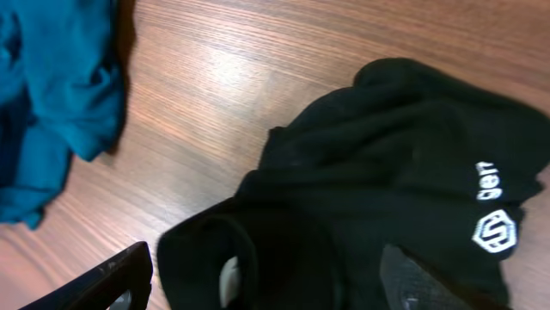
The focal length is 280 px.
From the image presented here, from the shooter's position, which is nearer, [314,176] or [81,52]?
[314,176]

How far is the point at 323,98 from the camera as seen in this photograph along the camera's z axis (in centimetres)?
20.5

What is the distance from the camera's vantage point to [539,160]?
155mm

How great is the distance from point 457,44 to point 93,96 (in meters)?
0.333

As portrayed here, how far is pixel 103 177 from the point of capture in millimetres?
315

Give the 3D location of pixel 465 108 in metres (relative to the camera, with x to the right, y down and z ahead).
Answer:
(0.115, -0.027, 0.165)

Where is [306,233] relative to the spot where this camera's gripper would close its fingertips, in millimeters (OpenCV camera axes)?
(22, 17, 88)

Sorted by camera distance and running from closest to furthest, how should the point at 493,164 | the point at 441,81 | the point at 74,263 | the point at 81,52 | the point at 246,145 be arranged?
the point at 493,164 → the point at 441,81 → the point at 246,145 → the point at 81,52 → the point at 74,263

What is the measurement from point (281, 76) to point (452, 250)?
182 mm

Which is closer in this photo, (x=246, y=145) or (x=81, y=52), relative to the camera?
(x=246, y=145)

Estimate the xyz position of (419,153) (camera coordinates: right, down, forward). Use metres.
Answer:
(0.086, 0.000, 0.162)

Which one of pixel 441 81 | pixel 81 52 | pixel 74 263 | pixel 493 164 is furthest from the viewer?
pixel 74 263

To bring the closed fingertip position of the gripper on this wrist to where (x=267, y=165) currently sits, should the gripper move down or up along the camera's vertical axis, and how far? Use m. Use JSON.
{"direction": "up", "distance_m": 0.026}

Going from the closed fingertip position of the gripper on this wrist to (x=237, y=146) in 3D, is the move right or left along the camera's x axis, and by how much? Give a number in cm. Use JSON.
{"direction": "left", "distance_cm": 3.3}

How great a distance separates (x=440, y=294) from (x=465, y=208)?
0.115 meters

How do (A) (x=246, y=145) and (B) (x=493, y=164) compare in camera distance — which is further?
(A) (x=246, y=145)

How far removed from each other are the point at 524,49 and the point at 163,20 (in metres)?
0.313

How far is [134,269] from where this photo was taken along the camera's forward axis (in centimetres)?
8.1

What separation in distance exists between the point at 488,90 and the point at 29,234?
0.513m

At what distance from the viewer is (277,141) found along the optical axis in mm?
215

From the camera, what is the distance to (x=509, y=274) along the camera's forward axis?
200 mm

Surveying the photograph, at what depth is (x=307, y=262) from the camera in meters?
0.177

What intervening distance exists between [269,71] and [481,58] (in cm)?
16.5

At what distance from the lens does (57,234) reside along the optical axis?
1.111 ft

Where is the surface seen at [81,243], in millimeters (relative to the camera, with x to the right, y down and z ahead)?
(-226, 105, 327)

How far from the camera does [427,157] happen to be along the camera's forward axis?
0.160 m

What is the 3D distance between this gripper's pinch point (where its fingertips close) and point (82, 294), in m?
0.054
